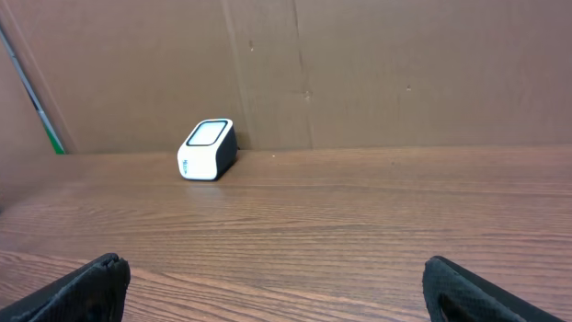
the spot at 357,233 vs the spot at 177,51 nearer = spot at 357,233
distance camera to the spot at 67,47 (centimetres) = 75.9
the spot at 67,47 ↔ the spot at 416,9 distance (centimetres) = 82.8
